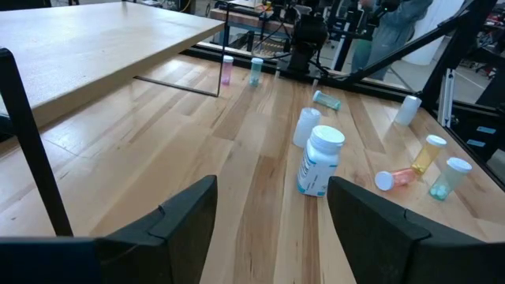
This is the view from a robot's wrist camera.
An instruction says 'move ___ from the white cap at 456,162 to reach the white jar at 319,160' in the camera's view. Which word would make it wrong, right or left?
Options: right | left
Answer: right
If x runs from the photo's left edge rightward, is the white cap at 456,162's x minus the white jar's x positive?
Options: no | yes
Answer: yes
